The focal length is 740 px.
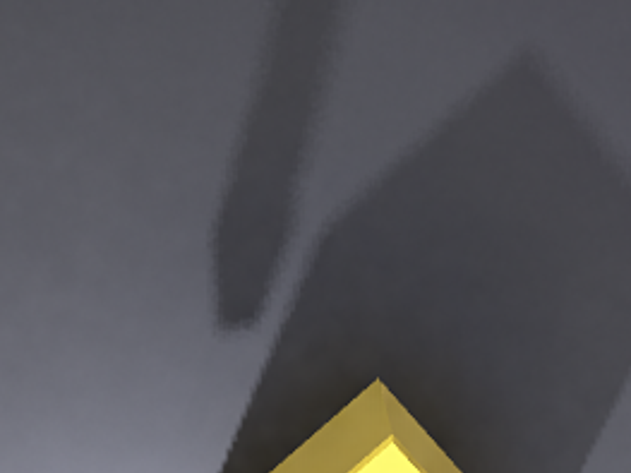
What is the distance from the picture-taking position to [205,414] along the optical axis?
0.160 m

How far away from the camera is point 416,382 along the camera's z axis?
158mm

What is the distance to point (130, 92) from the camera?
0.536 ft

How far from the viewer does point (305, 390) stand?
0.159 m

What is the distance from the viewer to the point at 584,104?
0.159 meters

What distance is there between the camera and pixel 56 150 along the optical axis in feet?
0.537
